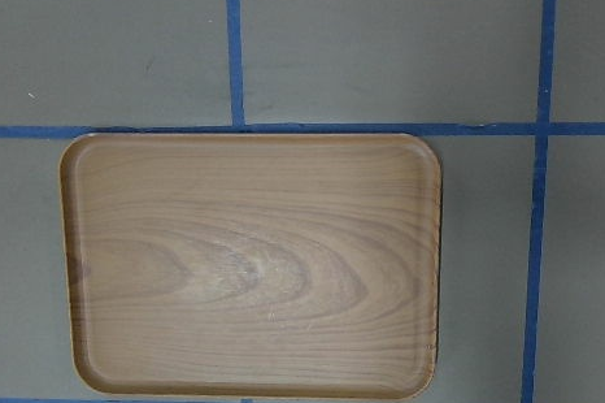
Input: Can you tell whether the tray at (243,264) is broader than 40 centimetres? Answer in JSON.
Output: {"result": false}
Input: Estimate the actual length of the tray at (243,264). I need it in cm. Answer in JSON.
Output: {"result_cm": 31.2}
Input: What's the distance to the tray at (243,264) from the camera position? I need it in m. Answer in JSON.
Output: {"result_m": 0.505}
